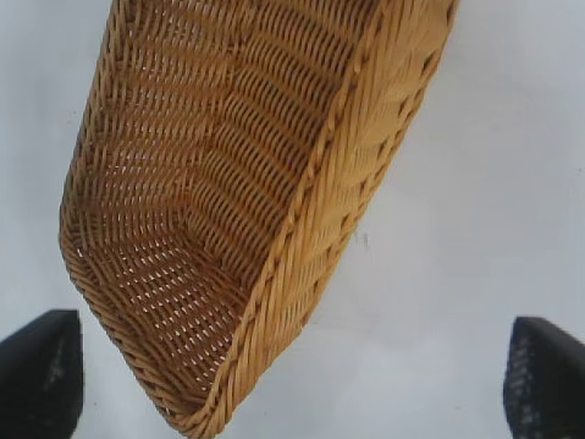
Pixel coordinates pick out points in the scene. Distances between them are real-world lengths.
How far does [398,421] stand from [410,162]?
12.9cm

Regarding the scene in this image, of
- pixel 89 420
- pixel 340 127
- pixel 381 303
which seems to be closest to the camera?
pixel 340 127

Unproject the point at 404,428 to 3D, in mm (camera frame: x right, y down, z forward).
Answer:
(55, 103, 312)

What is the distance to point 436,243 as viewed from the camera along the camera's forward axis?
29.2cm

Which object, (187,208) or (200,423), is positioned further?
(187,208)

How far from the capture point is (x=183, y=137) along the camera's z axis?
15.49 inches

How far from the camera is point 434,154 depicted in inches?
11.40

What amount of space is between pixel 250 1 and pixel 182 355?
0.20 metres

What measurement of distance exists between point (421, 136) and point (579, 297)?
9.8 centimetres

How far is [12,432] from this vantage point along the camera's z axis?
95 millimetres

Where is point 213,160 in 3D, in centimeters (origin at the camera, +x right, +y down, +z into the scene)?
(-5.1, -3.7, 39.8)

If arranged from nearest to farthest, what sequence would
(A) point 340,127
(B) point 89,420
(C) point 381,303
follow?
1. (A) point 340,127
2. (C) point 381,303
3. (B) point 89,420

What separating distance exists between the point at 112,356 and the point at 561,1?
16.09 inches

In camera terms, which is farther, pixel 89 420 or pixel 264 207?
pixel 89 420

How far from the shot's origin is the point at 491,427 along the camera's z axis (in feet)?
0.92

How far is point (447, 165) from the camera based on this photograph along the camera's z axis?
28.5 centimetres

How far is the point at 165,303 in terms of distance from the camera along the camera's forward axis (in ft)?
1.22

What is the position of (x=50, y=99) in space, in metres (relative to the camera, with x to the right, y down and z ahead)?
(-0.211, -0.105, 0.547)

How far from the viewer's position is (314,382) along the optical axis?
35.2 cm

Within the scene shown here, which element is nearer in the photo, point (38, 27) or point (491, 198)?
point (491, 198)

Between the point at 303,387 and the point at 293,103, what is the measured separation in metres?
0.16

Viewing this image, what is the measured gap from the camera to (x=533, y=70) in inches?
10.08

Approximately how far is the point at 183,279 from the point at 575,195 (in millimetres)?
233
